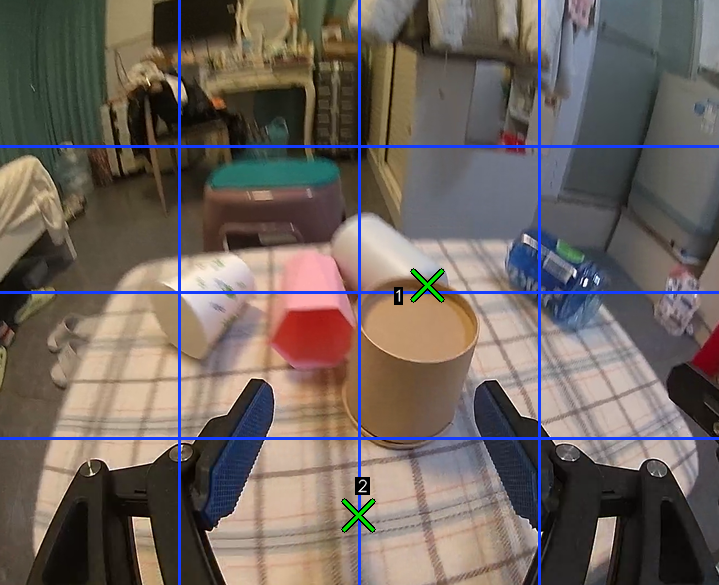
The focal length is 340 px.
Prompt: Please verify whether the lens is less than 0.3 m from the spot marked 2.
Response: Yes.

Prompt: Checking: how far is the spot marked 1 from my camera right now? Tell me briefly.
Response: I'd estimate 0.219 m.

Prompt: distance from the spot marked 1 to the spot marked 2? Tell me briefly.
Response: About 0.154 m.

